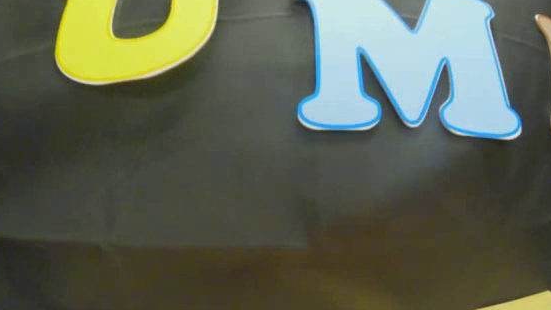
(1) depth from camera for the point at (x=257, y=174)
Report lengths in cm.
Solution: 46.6 cm
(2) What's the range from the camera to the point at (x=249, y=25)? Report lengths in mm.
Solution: 482 mm
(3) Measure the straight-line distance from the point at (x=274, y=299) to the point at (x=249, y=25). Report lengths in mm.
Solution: 499 mm
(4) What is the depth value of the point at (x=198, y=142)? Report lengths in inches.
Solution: 18.2 in
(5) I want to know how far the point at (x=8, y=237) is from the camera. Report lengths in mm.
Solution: 429 mm
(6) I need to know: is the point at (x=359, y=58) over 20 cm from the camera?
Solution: yes
